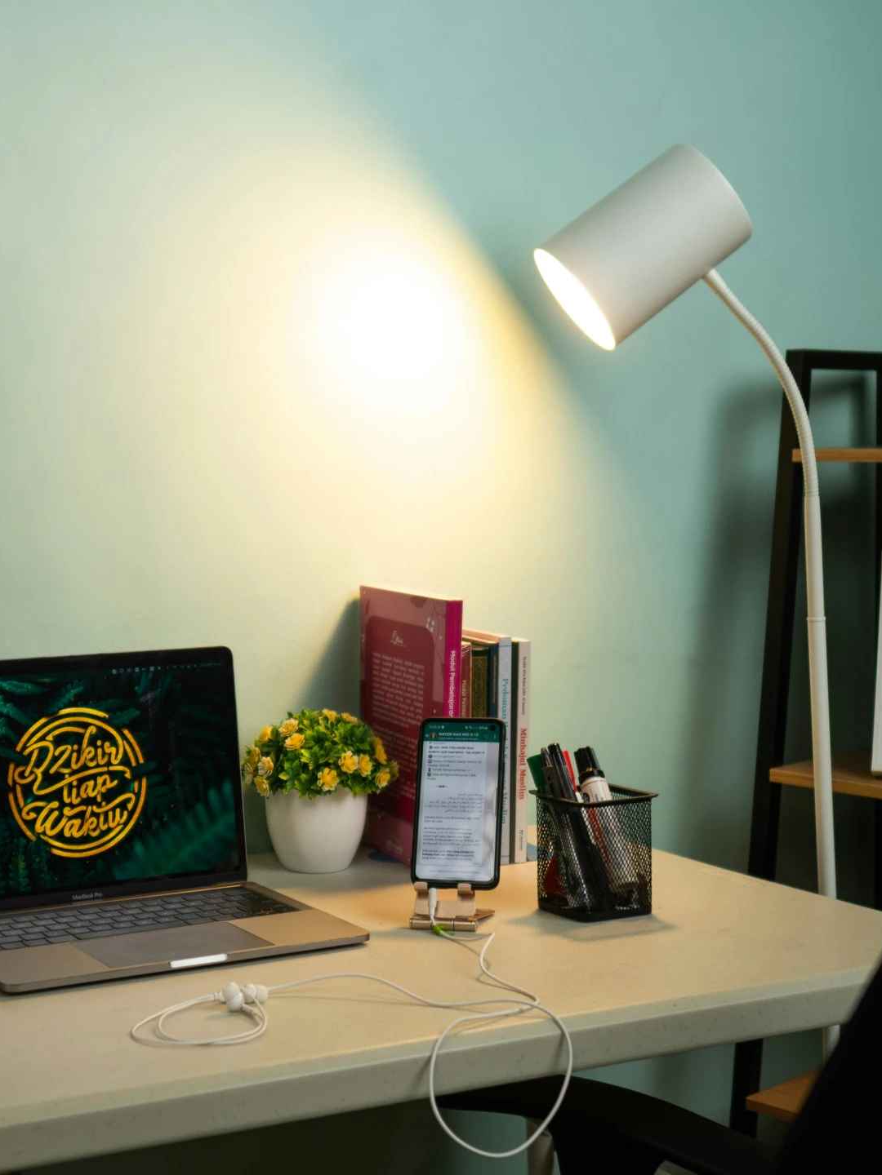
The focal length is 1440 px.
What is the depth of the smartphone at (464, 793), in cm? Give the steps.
Edge pixels: (461, 717), (454, 887)
Physical size across the line of sight ≈ 17.5 cm
Apparent size = √((461 - 454)² + (887 - 717)²) = 170 px
Distance = focal length × physical size / apparent size = 1440 × 17.5 / 170 = 148.2 cm
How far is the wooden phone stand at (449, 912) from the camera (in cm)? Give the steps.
Edge pixels: (414, 904), (493, 911)
Physical size across the line of sight ≈ 8.0 cm
Apparent size = √((493 - 414)² + (911 - 904)²) = 79 px
Distance = focal length × physical size / apparent size = 1440 × 8.0 / 79 = 145.8 cm
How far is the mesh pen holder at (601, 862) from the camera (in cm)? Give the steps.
Edge pixels: (615, 791), (615, 918)
Physical size across the line of sight ≈ 12.9 cm
Apparent size = 918 - 791 = 127 px
Distance = focal length × physical size / apparent size = 1440 × 12.9 / 127 = 146.3 cm
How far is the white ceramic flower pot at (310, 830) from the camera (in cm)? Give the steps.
Edge pixels: (266, 820), (365, 820)
Physical size across the line of sight ≈ 11.2 cm
Apparent size = 365 - 266 = 99 px
Distance = focal length × physical size / apparent size = 1440 × 11.2 / 99 = 162.9 cm
